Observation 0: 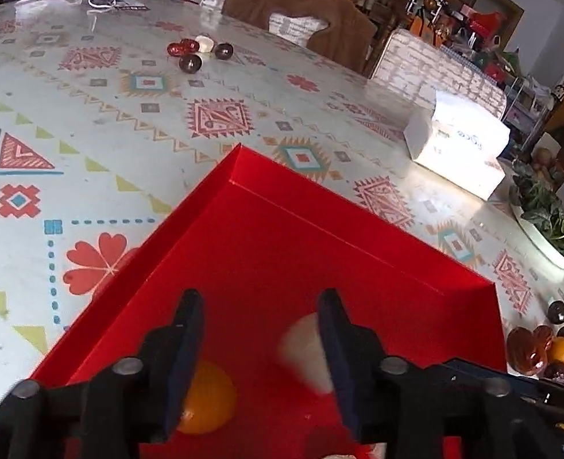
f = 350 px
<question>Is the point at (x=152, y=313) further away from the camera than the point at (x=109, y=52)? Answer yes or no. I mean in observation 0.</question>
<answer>no</answer>
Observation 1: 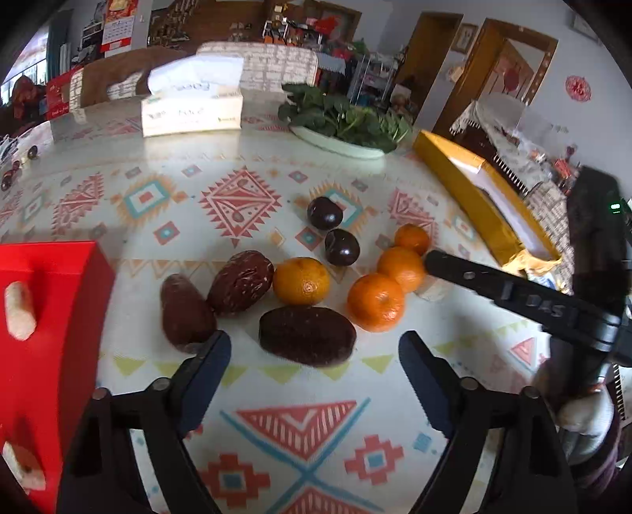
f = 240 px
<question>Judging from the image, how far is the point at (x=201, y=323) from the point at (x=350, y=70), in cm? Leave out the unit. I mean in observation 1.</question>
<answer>422.3</answer>
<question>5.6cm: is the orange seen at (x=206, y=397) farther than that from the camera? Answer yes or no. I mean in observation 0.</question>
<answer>yes</answer>
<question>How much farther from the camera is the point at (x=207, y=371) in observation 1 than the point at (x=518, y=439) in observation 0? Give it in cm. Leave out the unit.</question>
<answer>3.1</answer>
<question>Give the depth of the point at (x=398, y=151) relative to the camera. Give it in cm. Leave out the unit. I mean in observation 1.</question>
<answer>37.9</answer>
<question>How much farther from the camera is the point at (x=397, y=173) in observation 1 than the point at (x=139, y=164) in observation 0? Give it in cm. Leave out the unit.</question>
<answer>7.0</answer>
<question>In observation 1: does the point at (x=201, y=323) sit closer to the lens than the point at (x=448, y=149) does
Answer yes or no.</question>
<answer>yes</answer>
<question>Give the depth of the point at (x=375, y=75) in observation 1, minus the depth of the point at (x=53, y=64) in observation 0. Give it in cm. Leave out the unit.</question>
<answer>248.6</answer>
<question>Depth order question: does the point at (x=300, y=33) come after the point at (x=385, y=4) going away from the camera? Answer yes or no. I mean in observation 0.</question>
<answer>no</answer>
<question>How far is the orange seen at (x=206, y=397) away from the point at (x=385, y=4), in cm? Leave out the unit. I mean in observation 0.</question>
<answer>361.1</answer>
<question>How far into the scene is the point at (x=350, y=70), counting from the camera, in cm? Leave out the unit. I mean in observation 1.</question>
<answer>289.1</answer>
